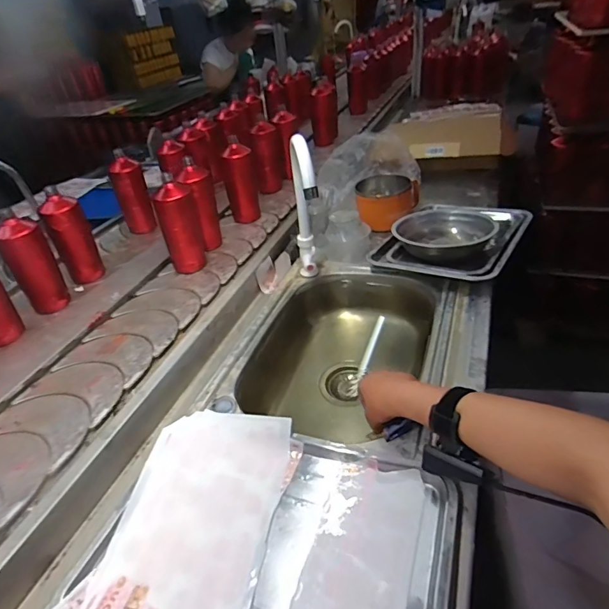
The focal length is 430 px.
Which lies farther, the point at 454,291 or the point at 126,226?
the point at 126,226

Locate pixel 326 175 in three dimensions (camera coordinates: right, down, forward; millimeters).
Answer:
(53, -317, 1061)

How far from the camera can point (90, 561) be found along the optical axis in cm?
49.5

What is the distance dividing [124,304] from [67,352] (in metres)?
0.15

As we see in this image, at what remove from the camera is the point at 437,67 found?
1.98 meters

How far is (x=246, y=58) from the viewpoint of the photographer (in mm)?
2399

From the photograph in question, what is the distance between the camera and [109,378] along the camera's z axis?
71.6 centimetres

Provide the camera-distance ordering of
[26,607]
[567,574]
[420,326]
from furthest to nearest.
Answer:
1. [567,574]
2. [420,326]
3. [26,607]

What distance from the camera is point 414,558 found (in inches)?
18.11

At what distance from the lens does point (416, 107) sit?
210.6 centimetres

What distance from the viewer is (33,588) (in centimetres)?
51.6

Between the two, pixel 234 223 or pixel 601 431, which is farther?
pixel 234 223

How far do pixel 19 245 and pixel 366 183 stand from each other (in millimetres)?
764

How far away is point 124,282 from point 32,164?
1.97 m

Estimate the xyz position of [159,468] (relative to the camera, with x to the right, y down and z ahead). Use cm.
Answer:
(-19.1, 21.5, 57.3)

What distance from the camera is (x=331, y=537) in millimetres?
495

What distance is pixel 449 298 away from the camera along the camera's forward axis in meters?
0.81

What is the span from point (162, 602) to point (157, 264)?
27.59 inches

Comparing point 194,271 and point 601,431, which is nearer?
point 601,431

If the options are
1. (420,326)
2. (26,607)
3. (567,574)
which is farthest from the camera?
(567,574)

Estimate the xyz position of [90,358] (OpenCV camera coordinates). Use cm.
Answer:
(-38.1, 9.5, 76.8)

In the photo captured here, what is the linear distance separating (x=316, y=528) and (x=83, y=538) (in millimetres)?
310

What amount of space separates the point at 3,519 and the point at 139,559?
186mm
